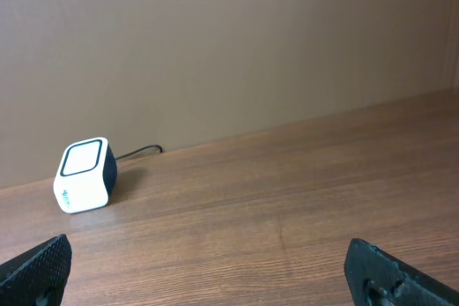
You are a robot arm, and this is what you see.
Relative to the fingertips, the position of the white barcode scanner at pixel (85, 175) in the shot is higher.
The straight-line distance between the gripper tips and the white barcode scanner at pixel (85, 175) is 0.438 m.
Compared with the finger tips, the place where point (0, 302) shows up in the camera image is lower.
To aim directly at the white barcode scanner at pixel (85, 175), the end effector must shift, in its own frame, down.
